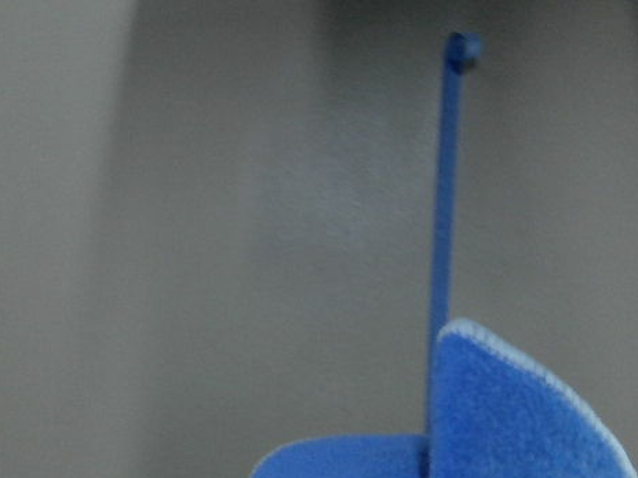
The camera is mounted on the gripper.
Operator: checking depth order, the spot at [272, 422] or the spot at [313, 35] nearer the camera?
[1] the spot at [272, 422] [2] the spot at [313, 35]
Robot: 1
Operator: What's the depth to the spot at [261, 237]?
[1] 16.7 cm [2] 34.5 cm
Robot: 2
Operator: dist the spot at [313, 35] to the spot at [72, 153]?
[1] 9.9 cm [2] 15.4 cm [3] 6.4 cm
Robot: 2
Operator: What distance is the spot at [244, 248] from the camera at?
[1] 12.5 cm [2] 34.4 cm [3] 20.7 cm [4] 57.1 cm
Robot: 2
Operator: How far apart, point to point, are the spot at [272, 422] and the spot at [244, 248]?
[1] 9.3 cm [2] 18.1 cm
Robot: 1
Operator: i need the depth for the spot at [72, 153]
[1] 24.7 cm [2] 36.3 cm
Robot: 2
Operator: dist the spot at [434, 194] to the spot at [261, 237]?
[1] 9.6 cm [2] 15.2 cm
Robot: 1
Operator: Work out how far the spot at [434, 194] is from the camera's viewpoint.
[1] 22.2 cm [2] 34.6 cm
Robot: 2
